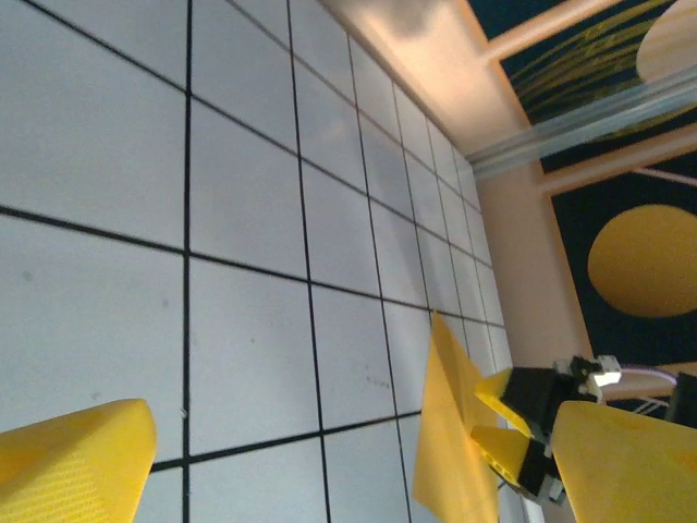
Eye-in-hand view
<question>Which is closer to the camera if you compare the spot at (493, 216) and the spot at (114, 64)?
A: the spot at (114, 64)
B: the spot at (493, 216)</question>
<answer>A</answer>
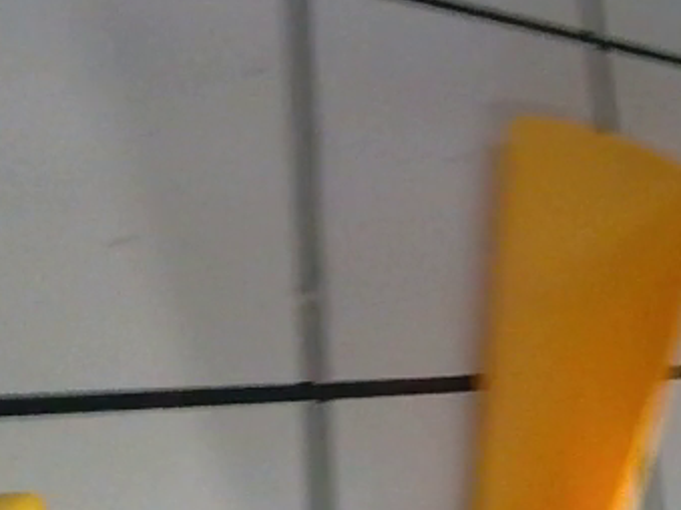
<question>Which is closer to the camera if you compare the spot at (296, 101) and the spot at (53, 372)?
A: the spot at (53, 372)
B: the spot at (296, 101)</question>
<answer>A</answer>
